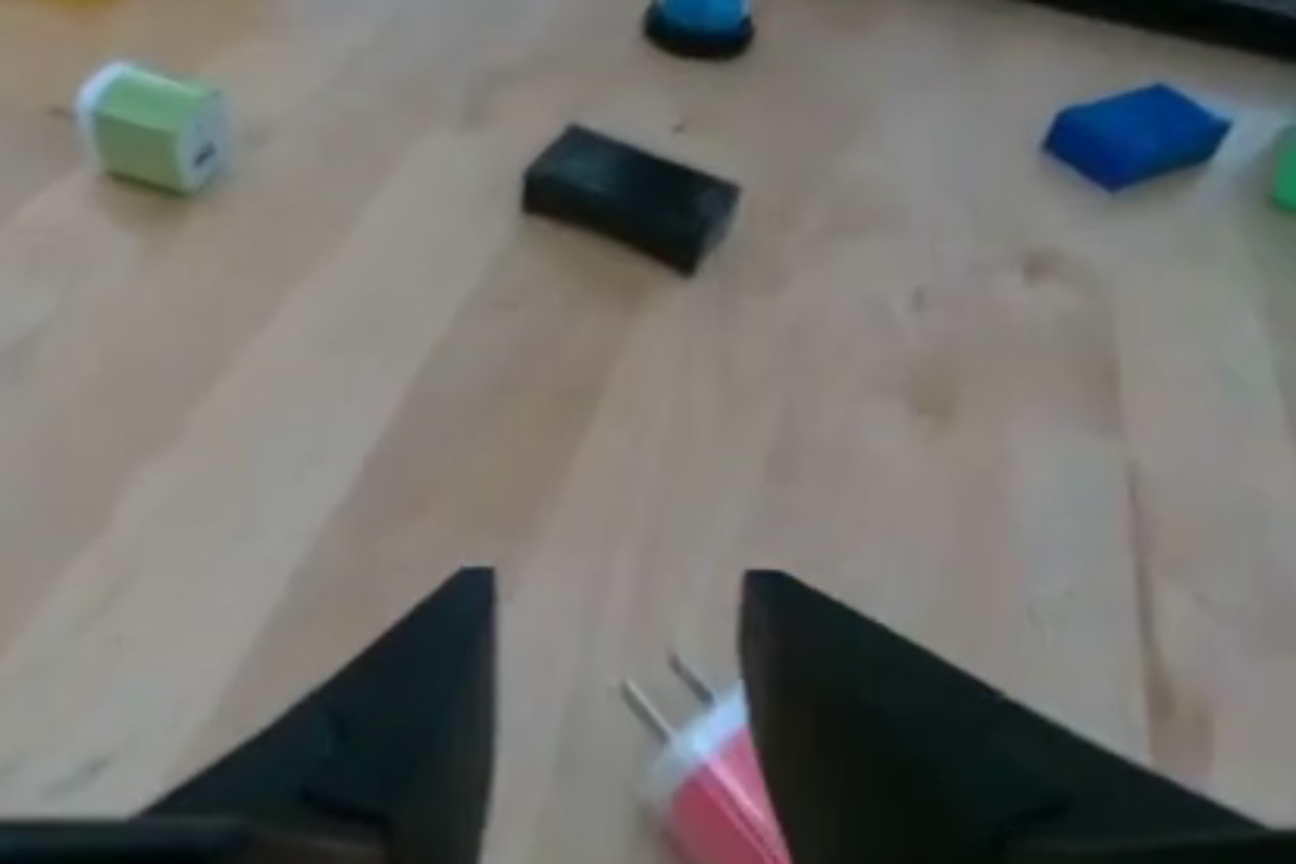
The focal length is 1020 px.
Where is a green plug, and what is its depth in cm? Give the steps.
Pixel: (154, 123)
Edges: (77, 109), (225, 146)
Span in pixels = sqrt((225 - 77)^2 + (146 - 109)^2) = 153 px
Actual span ≈ 4.4 cm
Distance from the camera = focal length * actual span / span in pixels = 1020 * 4.4 / 153 = 29.3 cm
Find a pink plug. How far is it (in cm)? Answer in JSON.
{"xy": [718, 796], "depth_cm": 17.4}
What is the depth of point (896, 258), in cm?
32.6
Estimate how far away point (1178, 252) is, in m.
0.34
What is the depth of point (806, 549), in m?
0.24
